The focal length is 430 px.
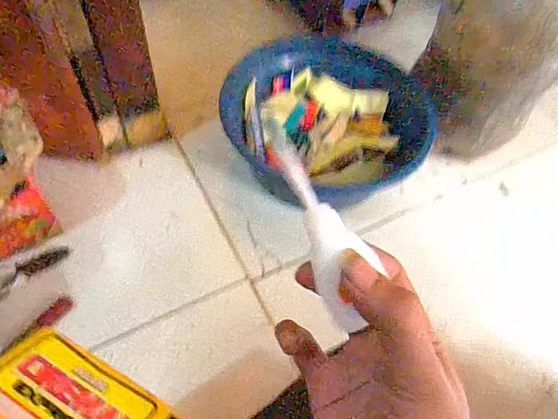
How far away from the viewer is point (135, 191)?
28.65 inches

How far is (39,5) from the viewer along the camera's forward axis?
0.54 meters

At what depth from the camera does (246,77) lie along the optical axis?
74.6 centimetres

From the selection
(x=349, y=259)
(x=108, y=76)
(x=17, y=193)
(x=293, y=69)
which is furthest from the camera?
(x=293, y=69)

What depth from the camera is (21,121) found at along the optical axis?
560 millimetres

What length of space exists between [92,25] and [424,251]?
631mm

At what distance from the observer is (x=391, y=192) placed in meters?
0.81

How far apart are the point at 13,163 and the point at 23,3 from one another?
0.657 ft

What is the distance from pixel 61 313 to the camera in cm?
60.1

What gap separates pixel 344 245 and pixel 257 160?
57.5 centimetres

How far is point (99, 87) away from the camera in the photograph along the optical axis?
65.3 centimetres

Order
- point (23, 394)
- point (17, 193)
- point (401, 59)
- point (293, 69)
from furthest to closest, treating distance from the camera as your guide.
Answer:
point (401, 59) > point (293, 69) > point (17, 193) > point (23, 394)

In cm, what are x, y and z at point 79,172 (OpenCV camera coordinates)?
(-33.4, -6.1, 71.4)

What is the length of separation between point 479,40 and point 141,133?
57.6cm

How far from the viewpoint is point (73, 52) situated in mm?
592

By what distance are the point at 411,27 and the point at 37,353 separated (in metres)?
1.08

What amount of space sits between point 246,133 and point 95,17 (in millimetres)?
294

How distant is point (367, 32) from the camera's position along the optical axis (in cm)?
104.7

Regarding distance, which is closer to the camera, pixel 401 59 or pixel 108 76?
pixel 108 76

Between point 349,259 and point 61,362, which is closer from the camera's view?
point 349,259

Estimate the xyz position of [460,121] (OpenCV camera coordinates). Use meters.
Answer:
(0.312, -0.152, 0.735)

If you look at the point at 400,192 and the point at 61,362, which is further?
the point at 400,192

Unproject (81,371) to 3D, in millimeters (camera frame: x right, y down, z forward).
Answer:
(-122, 100, 262)
